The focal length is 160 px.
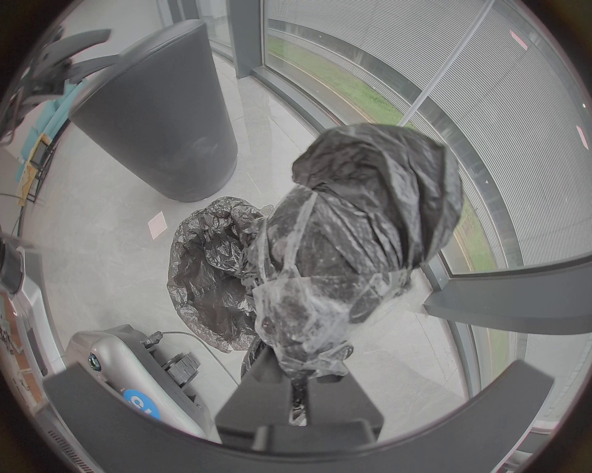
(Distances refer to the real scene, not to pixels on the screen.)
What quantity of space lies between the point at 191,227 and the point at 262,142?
18.71 inches

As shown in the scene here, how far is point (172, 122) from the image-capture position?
20.4 centimetres

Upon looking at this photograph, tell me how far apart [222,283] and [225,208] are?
0.174 metres

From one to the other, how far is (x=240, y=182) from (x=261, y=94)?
0.535 m

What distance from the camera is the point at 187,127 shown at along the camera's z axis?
0.775 feet

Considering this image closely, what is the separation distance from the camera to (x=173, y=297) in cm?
20.2

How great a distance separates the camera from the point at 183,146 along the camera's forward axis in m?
0.263

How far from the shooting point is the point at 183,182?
35.5 cm

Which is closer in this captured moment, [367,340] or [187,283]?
[187,283]

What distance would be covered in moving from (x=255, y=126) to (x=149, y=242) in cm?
61.0

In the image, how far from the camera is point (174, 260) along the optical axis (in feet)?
0.718

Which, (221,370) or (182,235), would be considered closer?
(182,235)

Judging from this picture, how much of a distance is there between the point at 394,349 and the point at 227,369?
574mm

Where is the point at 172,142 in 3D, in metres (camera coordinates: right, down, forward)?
(-0.244, -0.189, 0.237)

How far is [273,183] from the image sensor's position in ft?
1.714

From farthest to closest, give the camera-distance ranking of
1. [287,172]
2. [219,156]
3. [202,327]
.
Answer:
[287,172], [219,156], [202,327]

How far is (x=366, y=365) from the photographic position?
0.429 m

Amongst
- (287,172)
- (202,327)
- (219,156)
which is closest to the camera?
(202,327)

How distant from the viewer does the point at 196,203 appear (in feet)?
1.611

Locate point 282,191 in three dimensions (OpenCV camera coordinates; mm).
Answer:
(-44, -157, 522)

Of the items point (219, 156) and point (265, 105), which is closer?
point (219, 156)

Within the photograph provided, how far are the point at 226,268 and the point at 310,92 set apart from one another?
0.781m

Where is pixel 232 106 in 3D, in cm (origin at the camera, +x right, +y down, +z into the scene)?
(-29.9, -61.9, 58.9)
